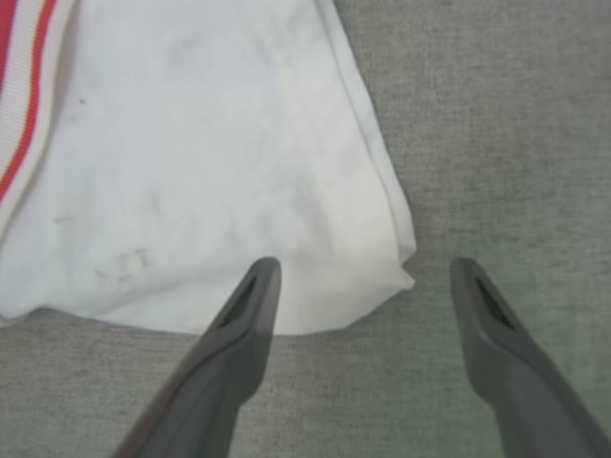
depth to the spot at pixel (x=555, y=178) ... 11.2 centimetres.
the spot at pixel (x=319, y=29) depth from viewpoint ... 12.1 centimetres.
distance from camera to the spot at pixel (x=438, y=175) ... 11.7 centimetres.
the spot at pixel (x=456, y=4) depth ... 11.9 centimetres.
camera range to the spot at pixel (x=160, y=261) ... 12.7 centimetres.
